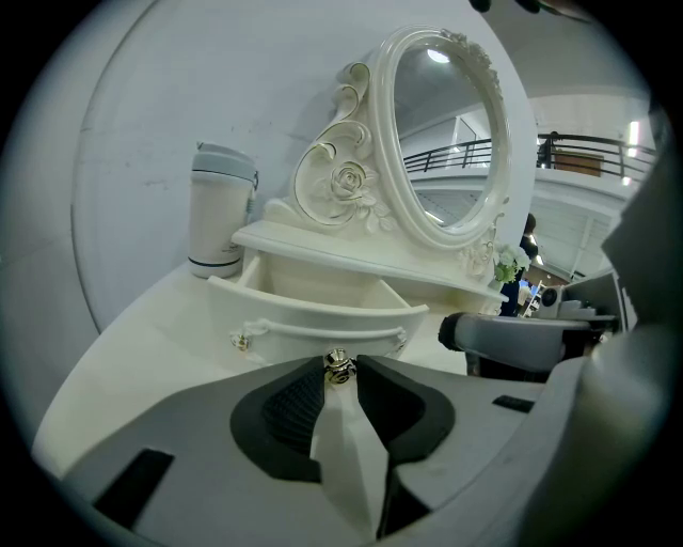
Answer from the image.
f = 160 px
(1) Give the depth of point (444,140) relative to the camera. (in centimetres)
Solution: 255.4 centimetres
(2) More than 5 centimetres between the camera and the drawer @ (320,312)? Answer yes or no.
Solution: Yes
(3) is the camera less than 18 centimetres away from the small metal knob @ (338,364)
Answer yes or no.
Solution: Yes
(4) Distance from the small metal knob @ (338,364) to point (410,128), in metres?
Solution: 3.606 metres
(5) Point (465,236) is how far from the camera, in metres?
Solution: 0.374 metres
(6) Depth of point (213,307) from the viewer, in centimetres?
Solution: 9.8 centimetres
